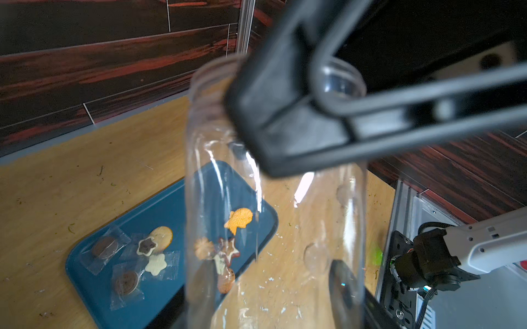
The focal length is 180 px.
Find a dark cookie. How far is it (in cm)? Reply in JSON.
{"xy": [105, 248], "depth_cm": 29.9}
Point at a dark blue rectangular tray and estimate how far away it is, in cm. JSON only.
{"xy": [162, 211], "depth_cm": 36.1}
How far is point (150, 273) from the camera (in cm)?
30.0
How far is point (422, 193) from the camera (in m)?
0.62
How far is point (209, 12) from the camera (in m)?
0.52
